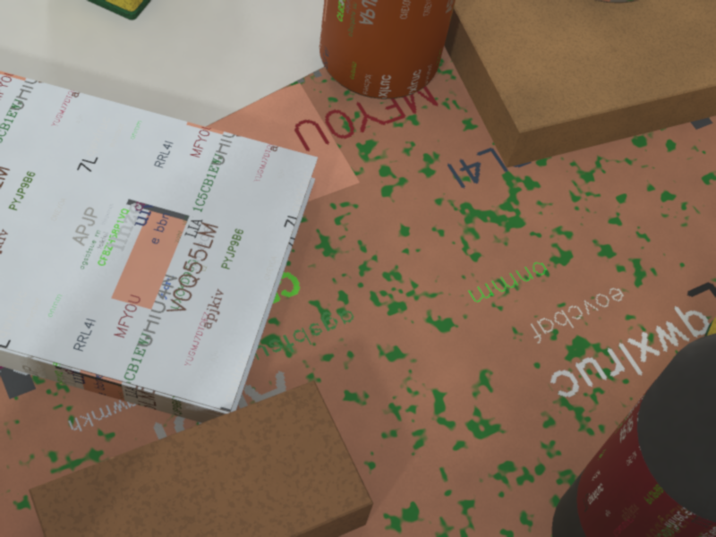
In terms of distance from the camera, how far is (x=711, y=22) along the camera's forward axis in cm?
59.9

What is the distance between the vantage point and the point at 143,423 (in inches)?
19.00

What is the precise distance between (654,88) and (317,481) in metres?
0.276

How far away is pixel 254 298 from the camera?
498 mm

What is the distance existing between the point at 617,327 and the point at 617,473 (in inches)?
5.78

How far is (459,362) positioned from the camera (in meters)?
0.514

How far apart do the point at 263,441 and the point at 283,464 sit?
13 millimetres

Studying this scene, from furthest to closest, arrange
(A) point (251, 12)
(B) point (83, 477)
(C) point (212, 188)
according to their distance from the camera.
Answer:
(A) point (251, 12)
(C) point (212, 188)
(B) point (83, 477)

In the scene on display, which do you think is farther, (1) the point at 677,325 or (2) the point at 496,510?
(1) the point at 677,325

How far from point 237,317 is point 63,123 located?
13.5cm

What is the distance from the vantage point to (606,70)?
57.3 centimetres

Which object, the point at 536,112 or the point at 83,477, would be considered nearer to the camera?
the point at 83,477

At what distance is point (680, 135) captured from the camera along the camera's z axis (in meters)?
0.597

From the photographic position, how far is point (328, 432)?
45.7cm

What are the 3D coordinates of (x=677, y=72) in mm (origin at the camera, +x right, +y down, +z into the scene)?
(167, -103, 578)

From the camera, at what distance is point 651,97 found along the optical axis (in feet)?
1.861

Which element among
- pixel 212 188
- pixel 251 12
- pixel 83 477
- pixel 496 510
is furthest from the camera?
pixel 251 12

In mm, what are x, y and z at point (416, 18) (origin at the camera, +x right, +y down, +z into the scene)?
(28, -121, 533)

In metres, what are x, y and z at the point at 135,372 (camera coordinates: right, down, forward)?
(-0.095, 0.045, 0.473)

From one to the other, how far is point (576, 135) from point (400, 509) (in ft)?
0.715

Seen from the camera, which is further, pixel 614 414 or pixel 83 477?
pixel 614 414

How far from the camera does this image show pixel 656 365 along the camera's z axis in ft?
1.720

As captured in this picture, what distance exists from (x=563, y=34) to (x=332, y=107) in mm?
128
